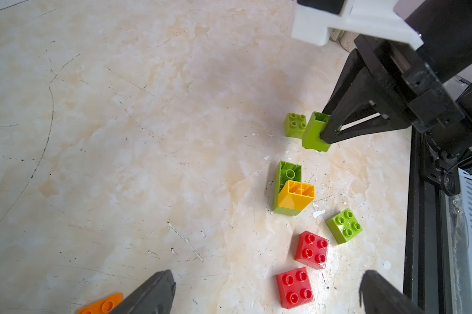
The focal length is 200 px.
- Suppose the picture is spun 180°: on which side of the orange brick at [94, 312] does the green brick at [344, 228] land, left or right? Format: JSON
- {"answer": "left"}
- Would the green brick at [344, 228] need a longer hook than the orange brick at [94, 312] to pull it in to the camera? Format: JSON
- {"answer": "yes"}
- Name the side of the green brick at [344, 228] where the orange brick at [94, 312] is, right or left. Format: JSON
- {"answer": "left"}
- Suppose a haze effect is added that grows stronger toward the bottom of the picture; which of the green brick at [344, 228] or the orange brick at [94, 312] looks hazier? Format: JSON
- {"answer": "the orange brick"}
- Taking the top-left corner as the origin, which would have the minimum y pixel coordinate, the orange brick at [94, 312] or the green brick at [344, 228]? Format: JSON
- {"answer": "the green brick"}
